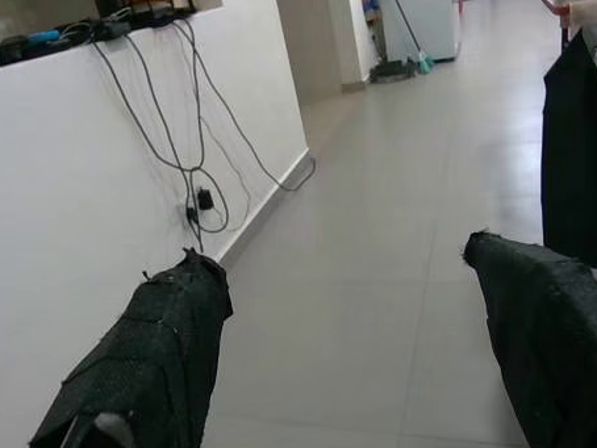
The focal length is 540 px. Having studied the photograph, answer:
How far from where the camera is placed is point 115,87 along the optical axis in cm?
123.6

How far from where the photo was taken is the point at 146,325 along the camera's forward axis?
0.081 m

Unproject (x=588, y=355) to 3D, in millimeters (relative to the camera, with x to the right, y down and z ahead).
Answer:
(36, 16, 66)

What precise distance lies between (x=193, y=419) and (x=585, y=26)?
38.66 inches

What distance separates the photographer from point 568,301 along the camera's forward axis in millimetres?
71

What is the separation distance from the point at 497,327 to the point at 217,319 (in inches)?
2.07

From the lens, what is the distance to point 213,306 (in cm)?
10.2

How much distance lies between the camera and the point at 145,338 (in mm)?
77

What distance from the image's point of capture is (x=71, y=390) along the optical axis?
7.8cm

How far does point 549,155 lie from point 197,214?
0.950 meters

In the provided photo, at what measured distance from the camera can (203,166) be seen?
156.5cm

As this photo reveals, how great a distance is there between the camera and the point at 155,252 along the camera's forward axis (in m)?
1.378

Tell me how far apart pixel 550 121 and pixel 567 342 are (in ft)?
3.211

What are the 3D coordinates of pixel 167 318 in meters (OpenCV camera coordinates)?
(-0.020, 0.014, 0.081)

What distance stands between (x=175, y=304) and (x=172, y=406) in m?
0.023

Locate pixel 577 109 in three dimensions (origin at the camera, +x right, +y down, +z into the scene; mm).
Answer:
(464, -190, 862)

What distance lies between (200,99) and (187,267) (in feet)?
4.972

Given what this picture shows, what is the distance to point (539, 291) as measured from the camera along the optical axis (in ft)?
0.261
